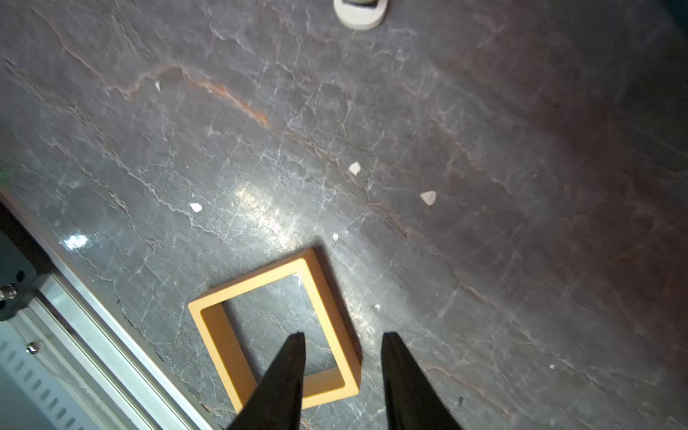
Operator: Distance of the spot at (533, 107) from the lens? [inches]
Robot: The spot at (533, 107) lies at roughly 5 inches from the camera.
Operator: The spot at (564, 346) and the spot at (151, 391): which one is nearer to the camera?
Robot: Measured from the camera, the closer of the spot at (564, 346) and the spot at (151, 391) is the spot at (564, 346).
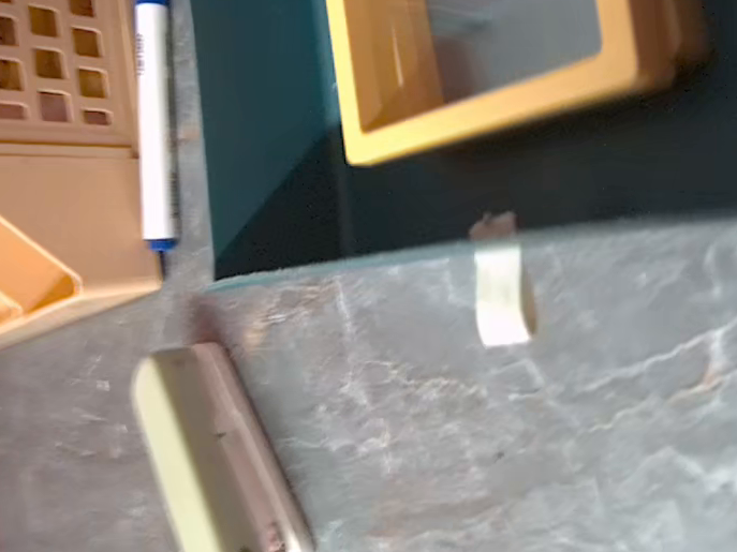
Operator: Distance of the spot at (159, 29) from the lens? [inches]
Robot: The spot at (159, 29) lies at roughly 14 inches from the camera.
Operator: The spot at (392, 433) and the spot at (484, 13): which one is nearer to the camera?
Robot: Measured from the camera, the closer of the spot at (392, 433) and the spot at (484, 13) is the spot at (484, 13).
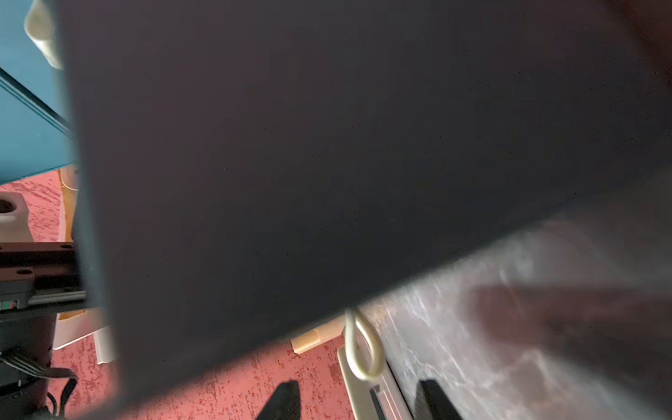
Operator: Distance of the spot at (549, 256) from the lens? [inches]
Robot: The spot at (549, 256) lies at roughly 2 inches from the camera.
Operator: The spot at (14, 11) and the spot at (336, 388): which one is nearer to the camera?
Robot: Measured from the camera, the closer of the spot at (14, 11) and the spot at (336, 388) is the spot at (14, 11).
